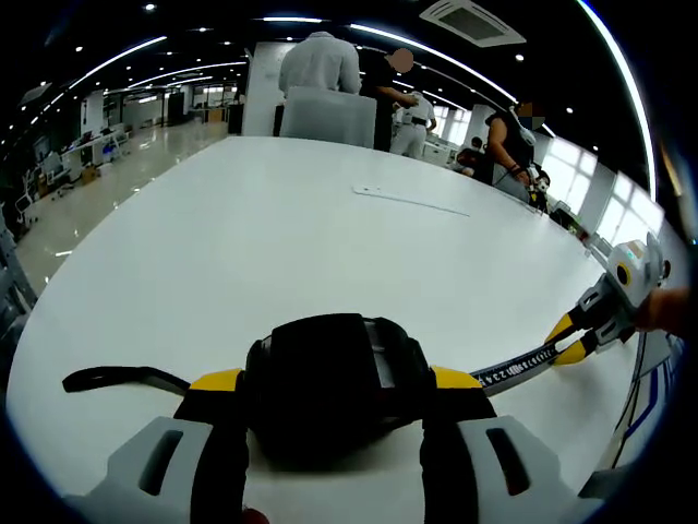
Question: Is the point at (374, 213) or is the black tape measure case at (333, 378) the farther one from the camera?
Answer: point at (374, 213)

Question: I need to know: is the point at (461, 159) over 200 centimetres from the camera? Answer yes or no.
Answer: Yes.

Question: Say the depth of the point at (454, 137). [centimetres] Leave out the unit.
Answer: 504.7

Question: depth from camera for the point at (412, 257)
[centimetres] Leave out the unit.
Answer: 29.3

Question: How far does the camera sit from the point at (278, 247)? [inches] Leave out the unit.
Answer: 10.0

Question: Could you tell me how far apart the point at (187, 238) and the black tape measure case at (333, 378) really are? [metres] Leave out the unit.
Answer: 0.256

